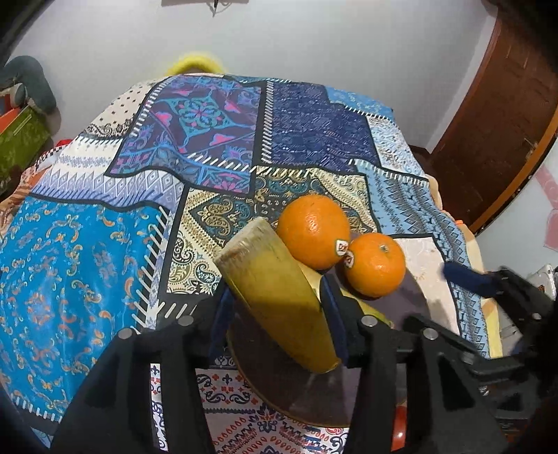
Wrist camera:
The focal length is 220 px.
From the camera, how far is the spot at pixel x=357, y=92? A rough figure will do.
1135 millimeters
depth check: the plate @ x=314, y=394 beyond the oranges @ x=314, y=230? Yes or no?
no
Which is the more distant of the spot at pixel x=243, y=398 and the spot at pixel x=166, y=331?
the spot at pixel x=243, y=398
Tell me the distance from the viewpoint to the spot at pixel x=253, y=345. A rough figure will do.
132 millimeters
is the spot at pixel x=197, y=71 more distant from the lens than the spot at pixel x=268, y=383
Yes or no?
yes
Taking depth into account, what's the distance between the spot at pixel x=243, y=398 and the spot at pixel x=253, y=345? A rough figure will do.
46 millimeters
From where this photo was taken, how far away is the spot at pixel x=460, y=209? A rough figure will do.
1373 millimeters
